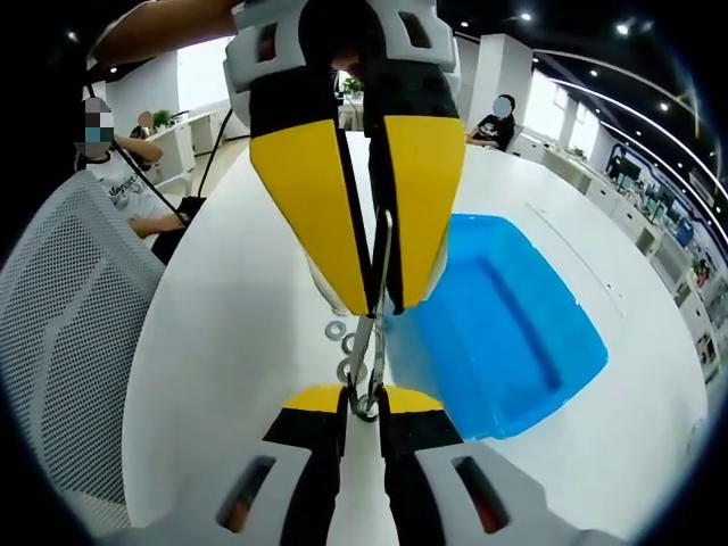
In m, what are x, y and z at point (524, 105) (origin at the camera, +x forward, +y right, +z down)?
(2.675, 2.764, -3.026)

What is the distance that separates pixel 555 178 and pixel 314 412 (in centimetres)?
107.4

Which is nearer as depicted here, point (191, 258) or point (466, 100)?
point (191, 258)

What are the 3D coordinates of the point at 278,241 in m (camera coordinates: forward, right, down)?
(0.233, -0.091, -0.038)

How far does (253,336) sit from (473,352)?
0.528ft

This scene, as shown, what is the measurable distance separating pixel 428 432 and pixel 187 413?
14.8 cm

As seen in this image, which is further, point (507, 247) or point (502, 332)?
point (507, 247)

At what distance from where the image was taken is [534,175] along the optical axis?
0.581 meters

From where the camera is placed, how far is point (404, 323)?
0.578 ft

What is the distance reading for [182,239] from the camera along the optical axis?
0.228 metres

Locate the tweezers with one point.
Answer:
[369, 355]

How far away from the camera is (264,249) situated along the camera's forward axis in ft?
0.735

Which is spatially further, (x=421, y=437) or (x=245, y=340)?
(x=245, y=340)

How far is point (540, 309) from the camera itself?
166 millimetres

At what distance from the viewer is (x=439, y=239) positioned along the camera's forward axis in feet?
0.178

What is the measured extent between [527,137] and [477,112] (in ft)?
4.000

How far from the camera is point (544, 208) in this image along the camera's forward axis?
38.8cm

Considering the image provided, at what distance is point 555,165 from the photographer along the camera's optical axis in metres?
1.949
